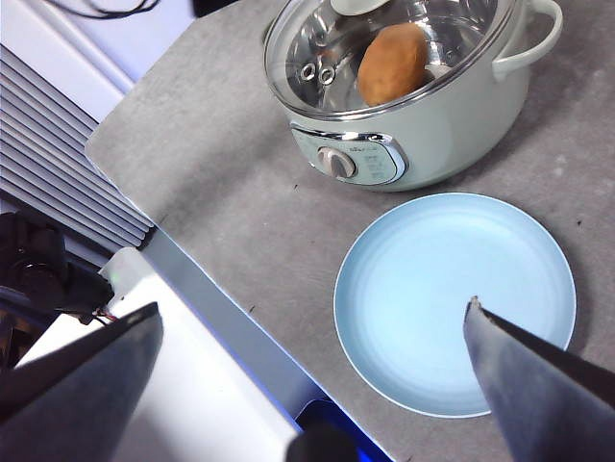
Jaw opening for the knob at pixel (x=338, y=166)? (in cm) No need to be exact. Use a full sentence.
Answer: The real width of the knob at pixel (x=338, y=166) is roughly 4 cm.
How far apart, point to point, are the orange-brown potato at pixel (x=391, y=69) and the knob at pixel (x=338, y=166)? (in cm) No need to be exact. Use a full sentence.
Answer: The orange-brown potato at pixel (x=391, y=69) and the knob at pixel (x=338, y=166) are 11 cm apart.
